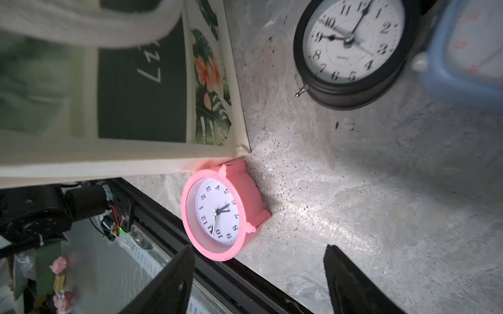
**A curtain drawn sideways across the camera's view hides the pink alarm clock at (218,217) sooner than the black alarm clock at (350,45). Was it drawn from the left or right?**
left

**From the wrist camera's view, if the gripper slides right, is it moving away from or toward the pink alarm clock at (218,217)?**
away from

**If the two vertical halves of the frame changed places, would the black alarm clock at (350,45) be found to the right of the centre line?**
no

